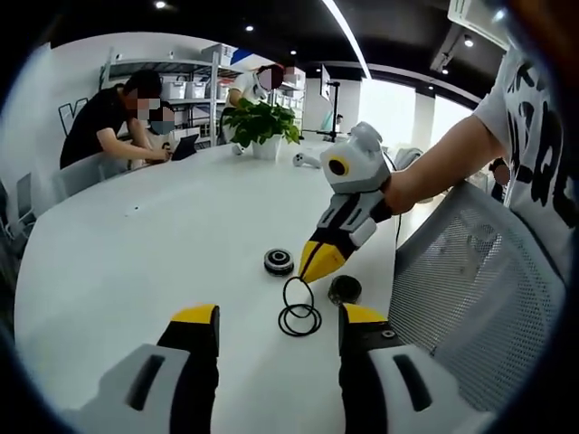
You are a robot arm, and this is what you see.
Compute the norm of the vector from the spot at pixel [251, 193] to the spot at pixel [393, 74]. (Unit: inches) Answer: 208.6in.
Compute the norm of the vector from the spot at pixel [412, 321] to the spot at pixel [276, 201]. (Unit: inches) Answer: 15.5in.
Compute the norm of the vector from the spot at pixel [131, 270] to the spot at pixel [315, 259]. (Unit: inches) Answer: 11.6in.
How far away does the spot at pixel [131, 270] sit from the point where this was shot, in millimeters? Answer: 235mm.
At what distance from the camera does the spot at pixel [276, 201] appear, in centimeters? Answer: 47.8cm.
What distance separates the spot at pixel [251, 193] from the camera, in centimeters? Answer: 52.0cm.
